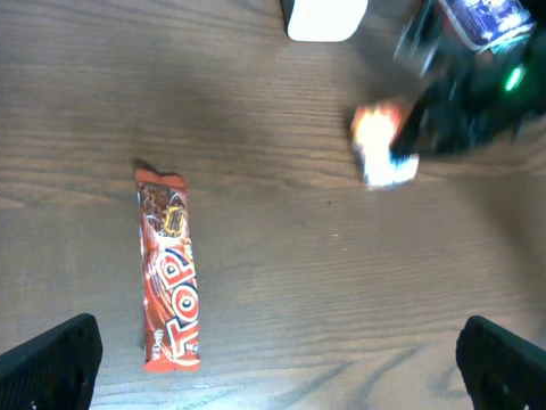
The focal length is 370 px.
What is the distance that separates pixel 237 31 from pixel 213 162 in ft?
0.54

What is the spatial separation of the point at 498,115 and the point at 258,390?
311 millimetres

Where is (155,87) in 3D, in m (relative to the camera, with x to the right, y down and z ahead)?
(-0.123, -0.123, 0.386)

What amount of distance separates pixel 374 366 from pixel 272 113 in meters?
0.29

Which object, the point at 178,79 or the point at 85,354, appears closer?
the point at 85,354

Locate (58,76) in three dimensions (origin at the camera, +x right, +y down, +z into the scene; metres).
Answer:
(-0.211, -0.126, 0.363)

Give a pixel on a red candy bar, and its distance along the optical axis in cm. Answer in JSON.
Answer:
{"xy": [166, 273], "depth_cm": 32.2}

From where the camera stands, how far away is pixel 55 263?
0.32 metres

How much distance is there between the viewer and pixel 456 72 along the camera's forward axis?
0.32m

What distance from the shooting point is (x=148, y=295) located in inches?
12.69

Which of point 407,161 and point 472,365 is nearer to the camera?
point 472,365

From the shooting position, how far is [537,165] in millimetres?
497

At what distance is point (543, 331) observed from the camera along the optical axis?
0.43 meters

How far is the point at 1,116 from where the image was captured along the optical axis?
0.34 m

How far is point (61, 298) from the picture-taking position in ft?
1.04

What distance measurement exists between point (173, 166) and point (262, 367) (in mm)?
211

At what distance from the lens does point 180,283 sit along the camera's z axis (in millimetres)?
323

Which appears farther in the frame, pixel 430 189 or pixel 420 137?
pixel 430 189
